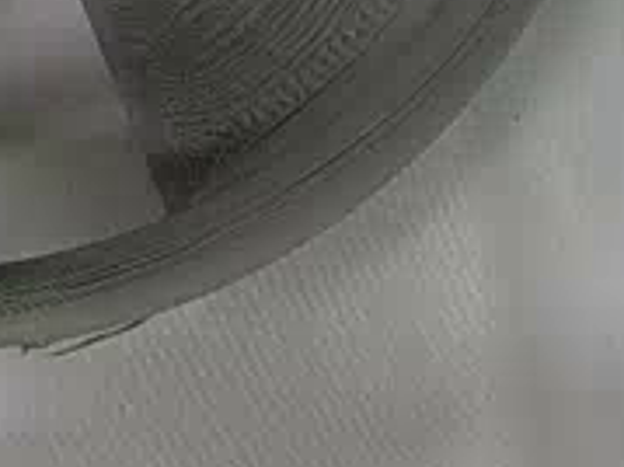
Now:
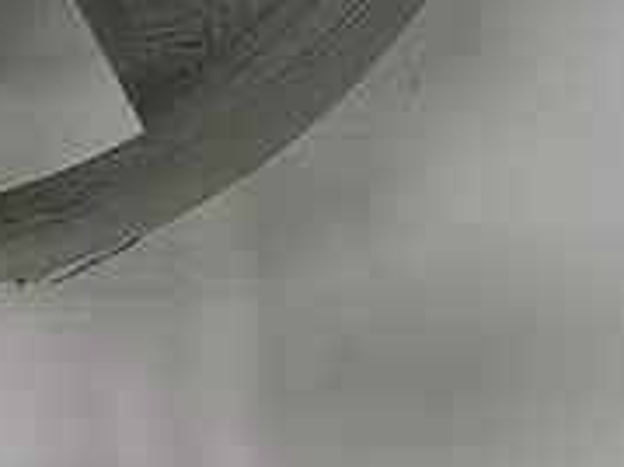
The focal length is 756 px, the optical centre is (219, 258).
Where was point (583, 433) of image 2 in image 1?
out of view
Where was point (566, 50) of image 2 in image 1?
out of view
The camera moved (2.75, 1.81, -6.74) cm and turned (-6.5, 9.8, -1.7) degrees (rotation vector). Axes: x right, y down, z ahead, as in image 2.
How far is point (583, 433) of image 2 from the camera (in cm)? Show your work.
In image 1: out of view, so can't triangulate
Depth by eye ≈ 28.1 cm
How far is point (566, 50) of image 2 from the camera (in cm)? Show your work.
In image 1: out of view, so can't triangulate
Depth by eye ≈ 27.3 cm
